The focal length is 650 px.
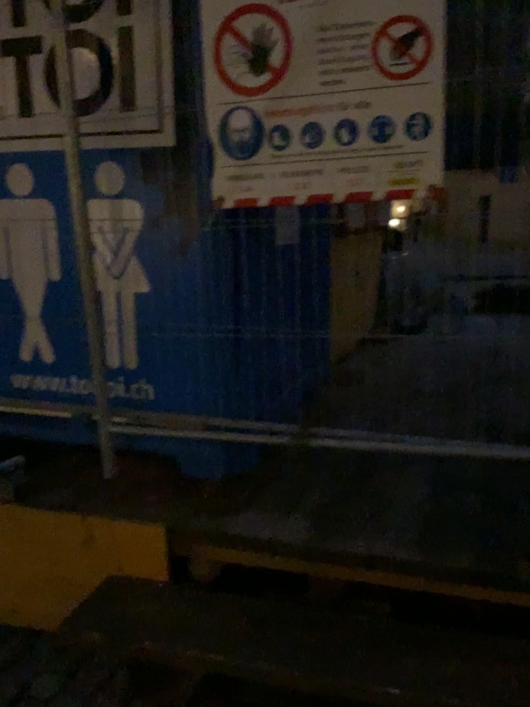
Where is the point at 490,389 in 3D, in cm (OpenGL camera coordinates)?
(112, -18, -322)

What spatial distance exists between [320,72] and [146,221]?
26.1 inches

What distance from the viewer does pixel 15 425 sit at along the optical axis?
7.37 feet

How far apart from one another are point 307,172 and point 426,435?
59.2 inches

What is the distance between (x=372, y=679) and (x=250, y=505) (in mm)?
686

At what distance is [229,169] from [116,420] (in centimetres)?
86

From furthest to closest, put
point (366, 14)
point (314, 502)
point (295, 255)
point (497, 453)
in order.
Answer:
point (295, 255) → point (314, 502) → point (497, 453) → point (366, 14)

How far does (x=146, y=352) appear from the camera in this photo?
2032 mm

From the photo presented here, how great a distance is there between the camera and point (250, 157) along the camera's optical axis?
67.0 inches

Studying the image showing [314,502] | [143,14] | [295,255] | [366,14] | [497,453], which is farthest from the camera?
[295,255]

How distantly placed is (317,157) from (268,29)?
0.33 m

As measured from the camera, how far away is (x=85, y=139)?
195cm

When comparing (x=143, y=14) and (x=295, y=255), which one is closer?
(x=143, y=14)

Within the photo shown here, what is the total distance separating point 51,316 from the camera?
212 centimetres

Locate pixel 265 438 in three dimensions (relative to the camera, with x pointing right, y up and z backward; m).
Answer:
(0.00, -0.25, -1.92)

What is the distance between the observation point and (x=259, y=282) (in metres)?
2.16

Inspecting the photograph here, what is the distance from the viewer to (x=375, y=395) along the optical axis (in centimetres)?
311

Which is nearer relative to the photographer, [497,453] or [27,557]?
[497,453]

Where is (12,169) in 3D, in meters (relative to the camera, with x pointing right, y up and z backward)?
(-0.79, 0.57, -2.05)

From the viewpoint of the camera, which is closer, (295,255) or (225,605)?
(225,605)

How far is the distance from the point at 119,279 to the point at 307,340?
1085 millimetres

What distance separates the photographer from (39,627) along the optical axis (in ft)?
7.25

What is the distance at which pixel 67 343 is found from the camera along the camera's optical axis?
83.5 inches
